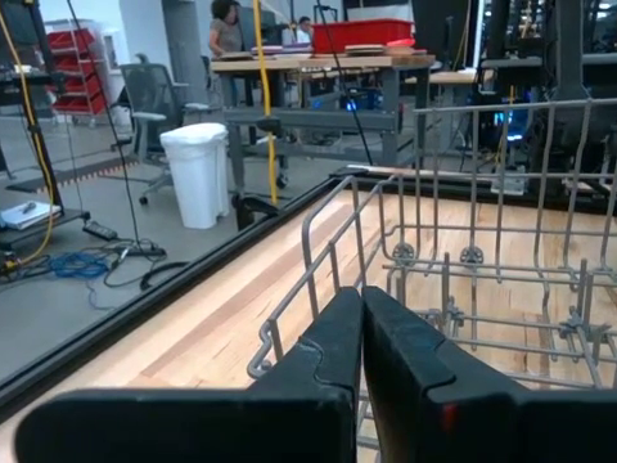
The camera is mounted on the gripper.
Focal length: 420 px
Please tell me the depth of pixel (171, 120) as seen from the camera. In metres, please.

About 3.427 m from the camera.

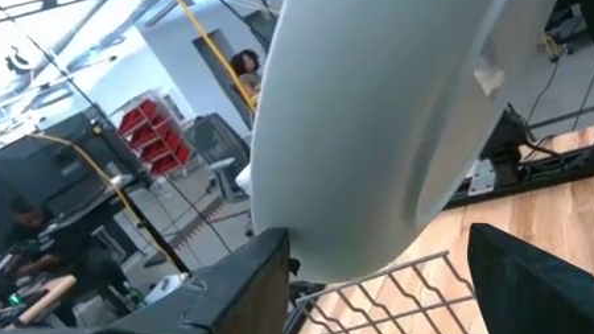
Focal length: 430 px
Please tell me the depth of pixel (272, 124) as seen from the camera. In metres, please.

About 0.100 m from the camera.

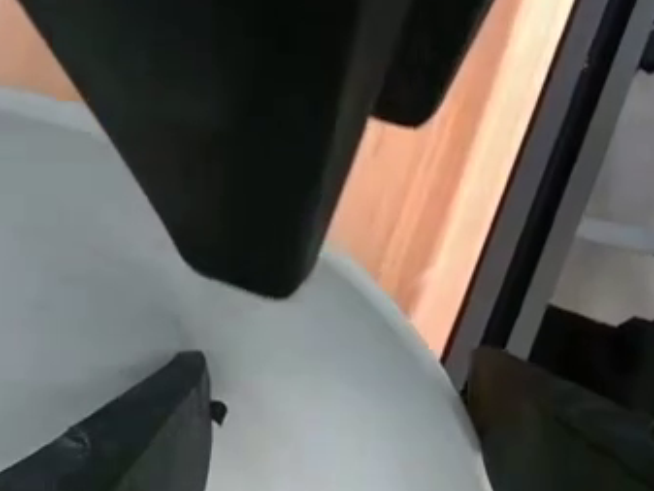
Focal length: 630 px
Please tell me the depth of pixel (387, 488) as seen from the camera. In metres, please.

About 0.115 m from the camera.

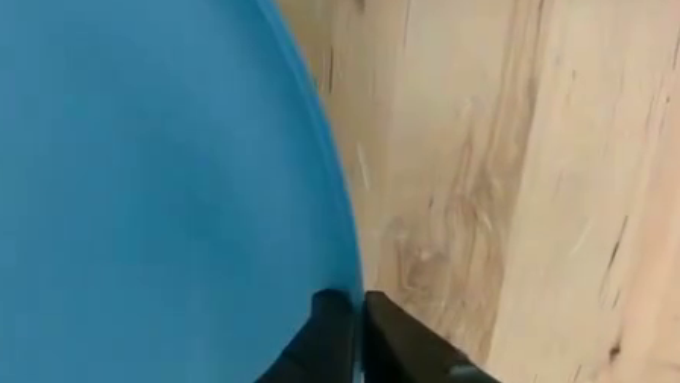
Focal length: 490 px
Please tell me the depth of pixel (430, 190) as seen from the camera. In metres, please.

About 0.164 m from the camera.

